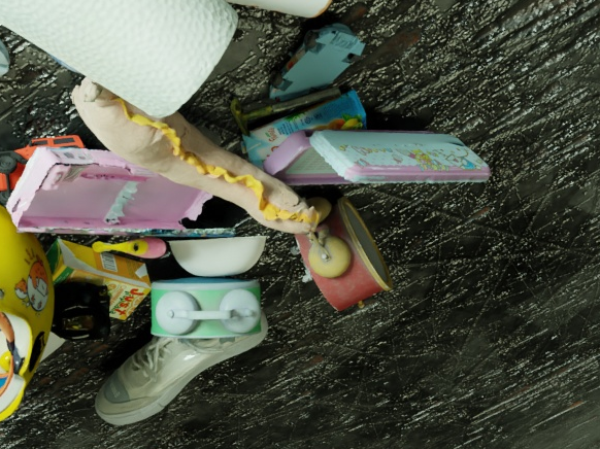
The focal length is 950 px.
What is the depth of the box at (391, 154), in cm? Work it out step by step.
Opposite edges: (262, 164), (487, 164)
Real span: about 22.7 cm
Span in the image = 487 - 262 = 225 px
Distance = focal length * real span / span in the image = 950 * 22.7 / 225 = 95.8 cm
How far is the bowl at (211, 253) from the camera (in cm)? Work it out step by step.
Opposite edges: (171, 252), (264, 247)
Real span: about 10.2 cm
Span in the image = sqrt((264 - 171)^2 + (252 - 247)^2) = 93 px
Distance = focal length * real span / span in the image = 950 * 10.2 / 93 = 104.2 cm
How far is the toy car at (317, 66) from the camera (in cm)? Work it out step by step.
Opposite edges: (272, 99), (347, 26)
Real span: about 10.0 cm
Span in the image = sqrt((347 - 272)^2 + (99 - 26)^2) = 105 px
Distance = focal length * real span / span in the image = 950 * 10.0 / 105 = 90.5 cm
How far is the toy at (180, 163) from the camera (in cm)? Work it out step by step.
Opposite edges: (72, 98), (318, 215)
Real span: about 24.7 cm
Span in the image = sqrt((318 - 72)^2 + (215 - 98)^2) = 272 px
Distance = focal length * real span / span in the image = 950 * 24.7 / 272 = 86.3 cm
